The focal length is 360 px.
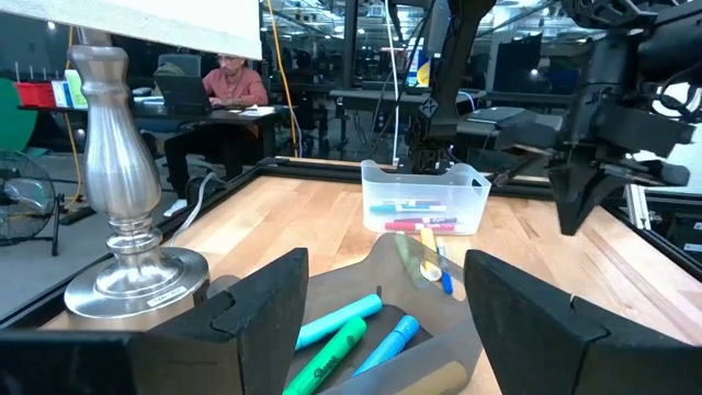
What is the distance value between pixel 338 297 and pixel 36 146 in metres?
4.14

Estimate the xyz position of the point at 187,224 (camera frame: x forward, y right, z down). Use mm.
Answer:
(510, -241, 34)

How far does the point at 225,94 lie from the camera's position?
2.36 m

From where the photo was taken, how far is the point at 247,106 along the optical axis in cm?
221.7

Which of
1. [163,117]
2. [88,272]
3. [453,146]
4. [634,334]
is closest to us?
[634,334]

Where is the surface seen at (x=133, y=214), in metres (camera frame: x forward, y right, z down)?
(0.306, -0.192, 0.012)

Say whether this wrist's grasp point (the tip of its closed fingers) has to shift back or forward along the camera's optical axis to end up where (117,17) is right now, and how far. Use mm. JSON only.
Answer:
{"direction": "forward", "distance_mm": 99}

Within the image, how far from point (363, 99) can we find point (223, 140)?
138.6 cm

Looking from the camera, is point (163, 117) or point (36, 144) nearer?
point (163, 117)

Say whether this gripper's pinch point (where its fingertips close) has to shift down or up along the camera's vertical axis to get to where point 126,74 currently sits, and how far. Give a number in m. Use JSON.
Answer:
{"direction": "up", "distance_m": 0.123}

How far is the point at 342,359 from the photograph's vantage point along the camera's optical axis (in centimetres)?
30.1

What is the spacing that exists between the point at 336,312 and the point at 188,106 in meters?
2.01

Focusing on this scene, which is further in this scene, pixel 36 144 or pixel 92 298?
pixel 36 144

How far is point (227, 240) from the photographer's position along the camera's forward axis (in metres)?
0.49

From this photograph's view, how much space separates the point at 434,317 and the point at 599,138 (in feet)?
0.78

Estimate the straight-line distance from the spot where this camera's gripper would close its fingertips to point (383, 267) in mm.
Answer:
266

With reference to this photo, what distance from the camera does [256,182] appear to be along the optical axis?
0.72m

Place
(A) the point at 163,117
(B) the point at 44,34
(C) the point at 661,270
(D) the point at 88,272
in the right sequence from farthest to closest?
(B) the point at 44,34 > (A) the point at 163,117 > (C) the point at 661,270 > (D) the point at 88,272

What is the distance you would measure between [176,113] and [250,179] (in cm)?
153.6

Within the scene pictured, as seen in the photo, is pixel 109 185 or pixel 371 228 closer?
pixel 109 185

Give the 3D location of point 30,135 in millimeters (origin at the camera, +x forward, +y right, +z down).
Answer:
(3082, -2842, -572)

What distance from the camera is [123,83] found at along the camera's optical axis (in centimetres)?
28.8

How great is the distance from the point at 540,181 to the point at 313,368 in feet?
2.15

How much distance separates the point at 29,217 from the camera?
2140 mm

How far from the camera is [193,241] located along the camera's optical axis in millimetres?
481

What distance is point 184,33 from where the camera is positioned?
22.7 cm

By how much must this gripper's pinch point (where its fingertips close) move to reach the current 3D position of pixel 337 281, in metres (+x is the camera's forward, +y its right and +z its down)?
(0.244, -0.027, 0.061)
